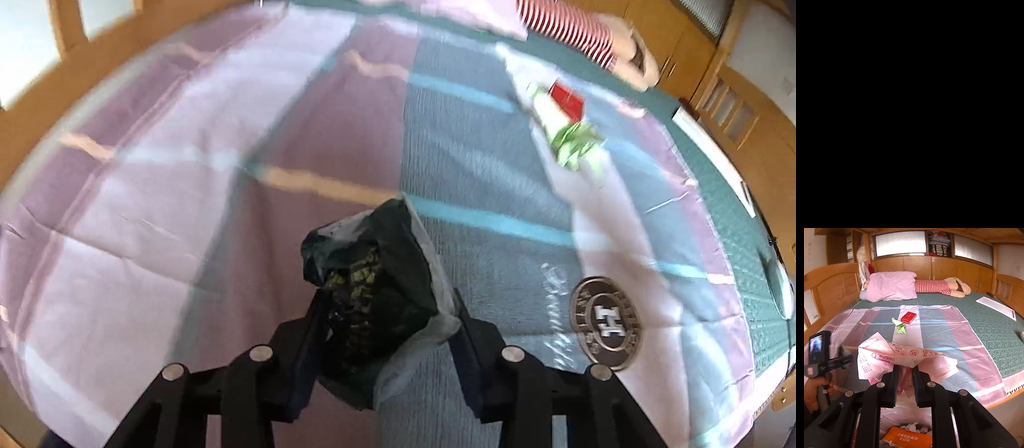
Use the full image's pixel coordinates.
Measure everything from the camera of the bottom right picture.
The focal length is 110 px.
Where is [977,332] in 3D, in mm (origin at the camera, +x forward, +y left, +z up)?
(500, -347, 28)

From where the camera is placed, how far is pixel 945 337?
46.6 cm

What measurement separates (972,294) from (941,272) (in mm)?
518

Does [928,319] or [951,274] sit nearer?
[928,319]

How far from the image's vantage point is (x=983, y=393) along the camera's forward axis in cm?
24.8

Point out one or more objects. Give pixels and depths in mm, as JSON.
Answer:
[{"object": "pink wrapper", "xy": [901, 357], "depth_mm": 116}]

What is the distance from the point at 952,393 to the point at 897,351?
0.263 ft

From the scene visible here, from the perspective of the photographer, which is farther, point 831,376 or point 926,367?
point 831,376

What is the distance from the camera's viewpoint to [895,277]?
3.175 feet

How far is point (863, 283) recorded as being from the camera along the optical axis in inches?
40.33

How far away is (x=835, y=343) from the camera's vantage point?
0.438m

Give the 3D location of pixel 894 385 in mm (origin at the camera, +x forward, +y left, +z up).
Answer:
(83, 16, -41)

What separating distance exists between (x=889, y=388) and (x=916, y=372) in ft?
0.109

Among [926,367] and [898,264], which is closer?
[926,367]

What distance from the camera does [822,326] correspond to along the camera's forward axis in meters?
0.527

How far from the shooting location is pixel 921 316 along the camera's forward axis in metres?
0.627

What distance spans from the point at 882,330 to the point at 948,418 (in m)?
0.518

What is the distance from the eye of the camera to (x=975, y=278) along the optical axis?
1217 millimetres
